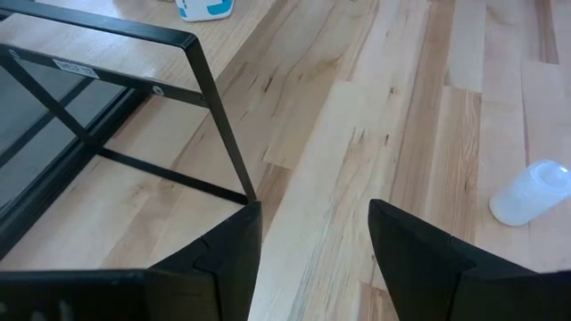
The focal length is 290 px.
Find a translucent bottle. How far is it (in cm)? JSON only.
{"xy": [540, 187], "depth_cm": 21.5}
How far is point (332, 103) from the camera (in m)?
0.354
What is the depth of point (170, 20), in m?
0.208
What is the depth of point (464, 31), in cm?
41.5
